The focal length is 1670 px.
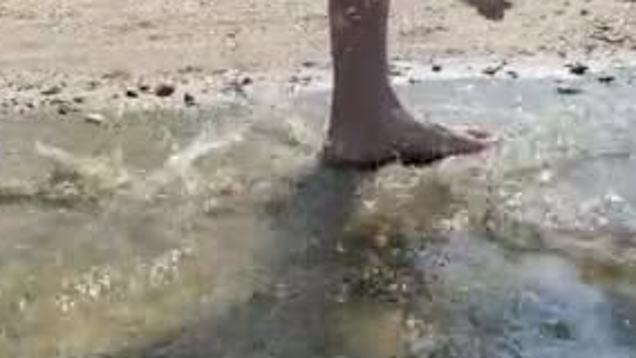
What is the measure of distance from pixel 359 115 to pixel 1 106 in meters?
1.01

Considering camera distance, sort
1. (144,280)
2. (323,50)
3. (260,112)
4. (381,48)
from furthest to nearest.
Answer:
(323,50) → (260,112) → (381,48) → (144,280)

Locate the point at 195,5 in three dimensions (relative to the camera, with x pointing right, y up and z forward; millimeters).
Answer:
(-340, 484, 4652)

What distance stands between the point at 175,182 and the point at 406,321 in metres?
0.79

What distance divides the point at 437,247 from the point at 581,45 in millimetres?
1726

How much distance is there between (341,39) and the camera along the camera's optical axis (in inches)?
118

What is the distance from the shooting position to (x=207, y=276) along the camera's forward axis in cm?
255

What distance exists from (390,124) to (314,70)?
99 centimetres

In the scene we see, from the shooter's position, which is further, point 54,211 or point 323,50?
point 323,50

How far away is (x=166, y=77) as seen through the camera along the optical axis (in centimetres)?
396

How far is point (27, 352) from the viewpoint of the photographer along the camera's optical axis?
88.9 inches

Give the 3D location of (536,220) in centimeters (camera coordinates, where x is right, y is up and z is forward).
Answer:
(36, -7, 282)

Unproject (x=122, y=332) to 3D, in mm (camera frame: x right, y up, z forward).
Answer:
(-274, -214, 2338)

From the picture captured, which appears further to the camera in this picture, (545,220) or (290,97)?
(290,97)

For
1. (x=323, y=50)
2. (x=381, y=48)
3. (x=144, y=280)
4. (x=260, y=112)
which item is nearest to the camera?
(x=144, y=280)

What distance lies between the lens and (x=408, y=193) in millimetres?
2954

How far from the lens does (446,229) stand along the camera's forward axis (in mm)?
2783

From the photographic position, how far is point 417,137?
3.09 meters

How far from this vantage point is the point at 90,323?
7.78 feet

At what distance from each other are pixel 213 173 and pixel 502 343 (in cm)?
96

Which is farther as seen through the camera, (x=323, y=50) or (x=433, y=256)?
(x=323, y=50)

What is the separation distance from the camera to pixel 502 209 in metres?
2.88

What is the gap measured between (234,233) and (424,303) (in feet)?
1.45
